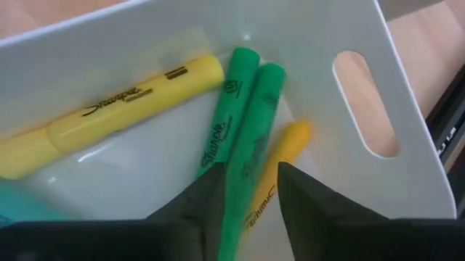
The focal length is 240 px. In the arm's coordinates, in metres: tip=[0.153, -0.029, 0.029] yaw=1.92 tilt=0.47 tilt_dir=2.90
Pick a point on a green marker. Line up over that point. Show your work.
Green marker: at (259, 124)
Spot straight below the gripper: (234, 164)
Error right in the picture ≈ 0.016 m
Error up in the picture ≈ 0.024 m
Picture right, in the arm's axes = (cos(yaw), sin(yaw)) = (cos(1.92), sin(1.92)) = (-0.342, 0.940)
Picture up, in the arm's axes = (-sin(yaw), cos(yaw)) = (-0.940, -0.342)
Move = error right × picture right + error up × picture up = 0.016 × (-0.342, 0.940) + 0.024 × (-0.940, -0.342) = (-0.028, 0.007) m
New position = tip + move = (0.153, -0.029) + (-0.028, 0.007) = (0.125, -0.022) m
Distance to move = √((-0.028)² + 0.007²) = 0.029 m
Lined up before moving (within 0.02 m)? 0.029 ≥ 0.02, so no
